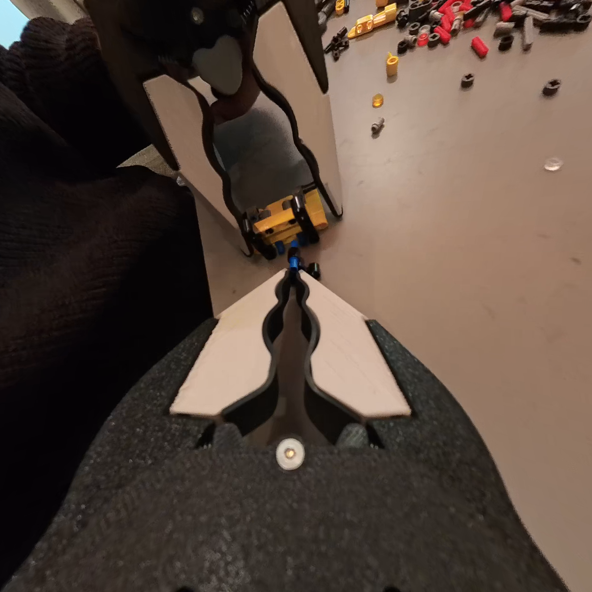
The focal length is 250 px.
Question: Which of the two, the point at 432,310 or the point at 329,214, is further from the camera? Answer in JSON.
Answer: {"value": "point at 329,214"}

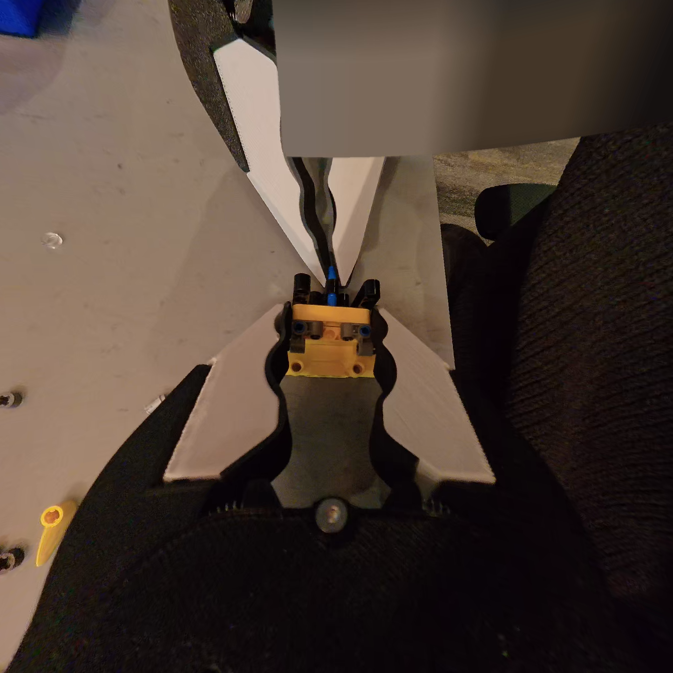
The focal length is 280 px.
Question: Which of the two, the point at 348,473 or the point at 415,406, is further from the camera? Answer in JSON.
Answer: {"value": "point at 348,473"}

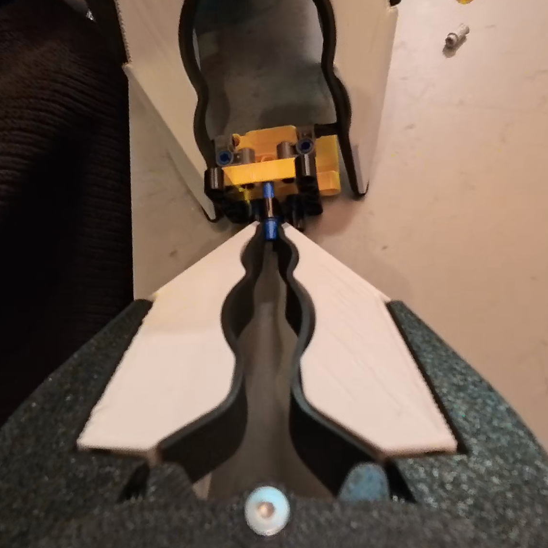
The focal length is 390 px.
Question: Which of the two, the point at 4,410 or the point at 169,421, is further from the camera? Answer in JSON.
Answer: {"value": "point at 4,410"}

